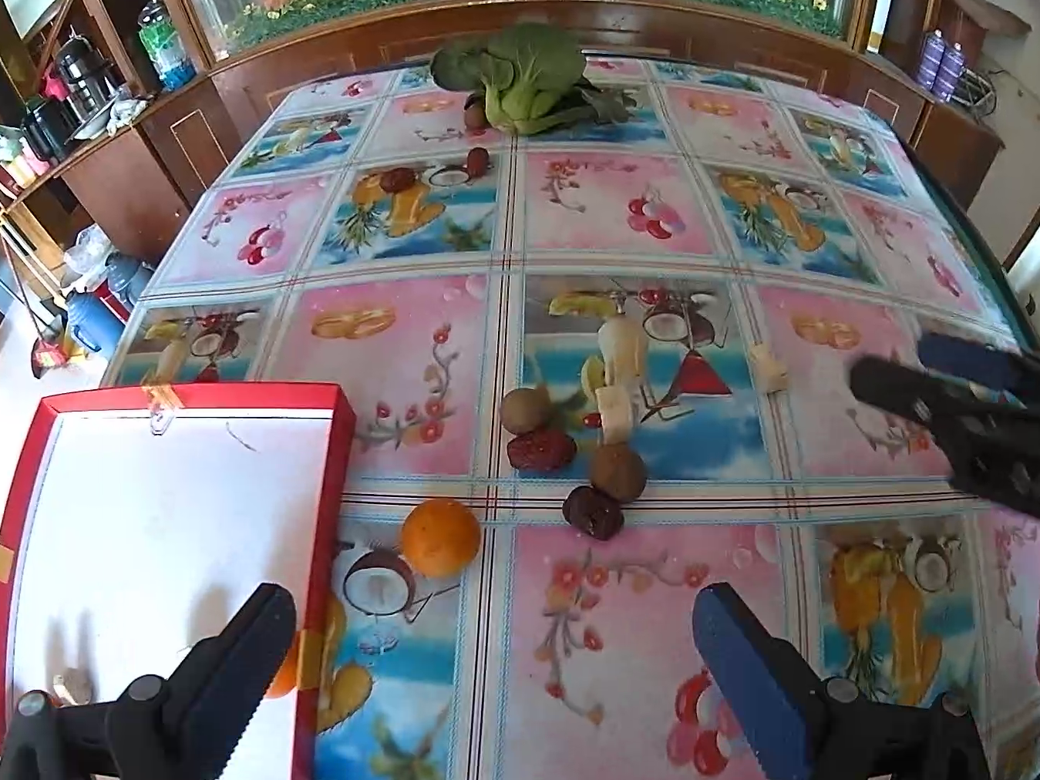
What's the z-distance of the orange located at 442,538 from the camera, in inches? 7.1 in
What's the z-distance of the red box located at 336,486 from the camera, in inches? 8.2 in
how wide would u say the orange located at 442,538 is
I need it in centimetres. 3.2 cm
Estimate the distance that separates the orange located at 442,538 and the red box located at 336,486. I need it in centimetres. 6.1 cm
